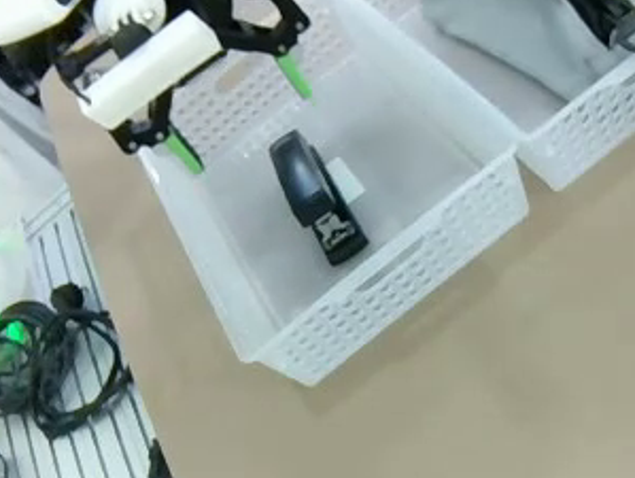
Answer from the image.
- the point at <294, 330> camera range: 45.9 centimeters.
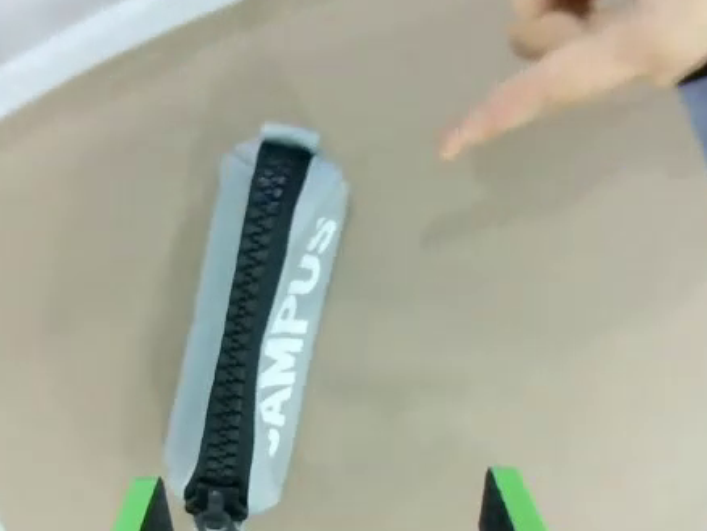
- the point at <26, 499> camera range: 34.3 centimeters.
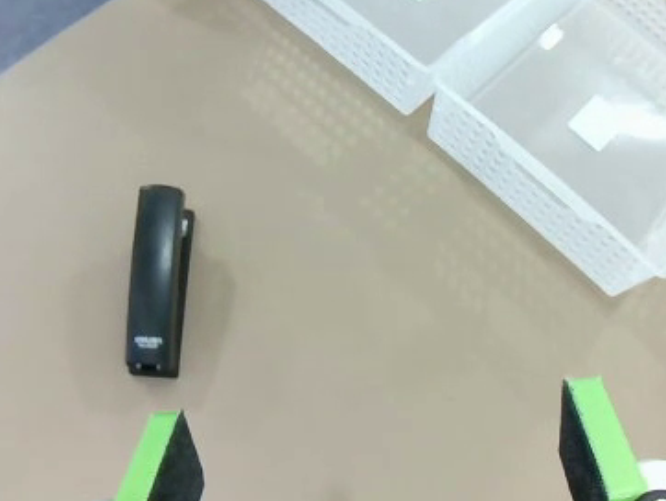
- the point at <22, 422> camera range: 39.8 centimeters.
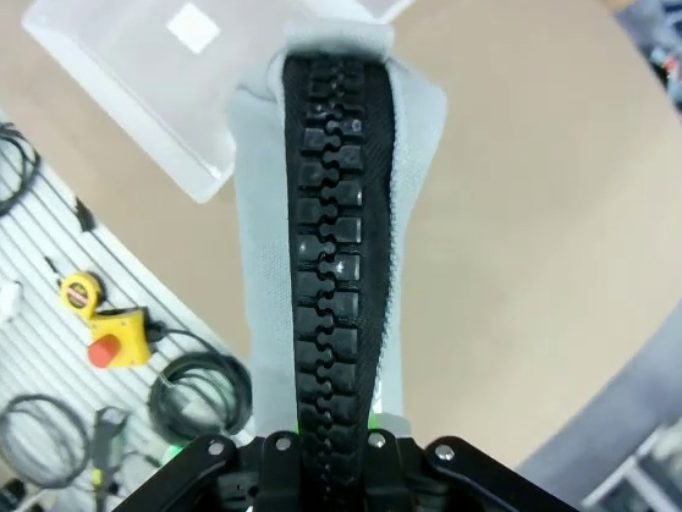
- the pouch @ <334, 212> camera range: 9.3 centimeters.
